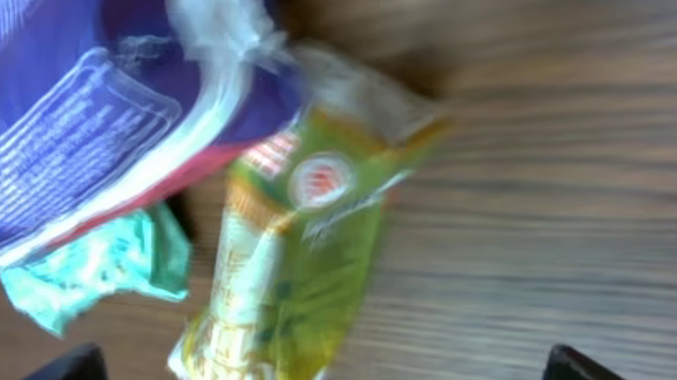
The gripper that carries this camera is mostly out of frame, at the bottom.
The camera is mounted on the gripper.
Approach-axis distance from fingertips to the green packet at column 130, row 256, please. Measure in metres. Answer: 0.104 m forward.
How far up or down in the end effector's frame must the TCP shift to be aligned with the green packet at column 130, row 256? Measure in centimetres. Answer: It's 4.3 cm down.
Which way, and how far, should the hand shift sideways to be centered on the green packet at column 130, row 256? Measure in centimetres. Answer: Maybe 7.5 cm to the left.
